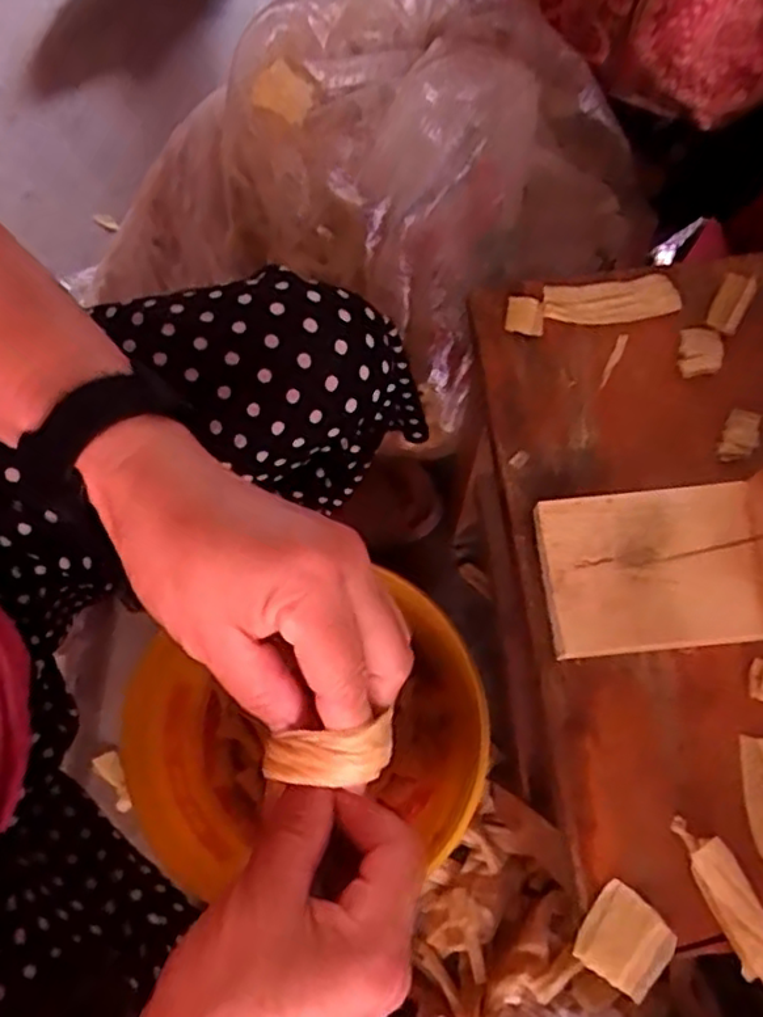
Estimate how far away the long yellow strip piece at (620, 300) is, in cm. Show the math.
Edges: (542, 310), (680, 295)
Real size ~ 7.6 cm
Size in pixels = sqrt((680 - 542)**2 + (310 - 295)**2) = 139 px
Focal length ~ 790 px
Distance from the camera = focal length * real size / size in pixels = 790 * 7.6 / 139 = 43.2 cm
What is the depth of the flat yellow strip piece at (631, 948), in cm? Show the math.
Edges: (588, 912), (666, 966)
Real size ~ 4.2 cm
Size in pixels = sqrt((666 - 588)**2 + (966 - 912)**2) = 95 px
Distance from the camera = focal length * real size / size in pixels = 790 * 4.2 / 95 = 34.9 cm
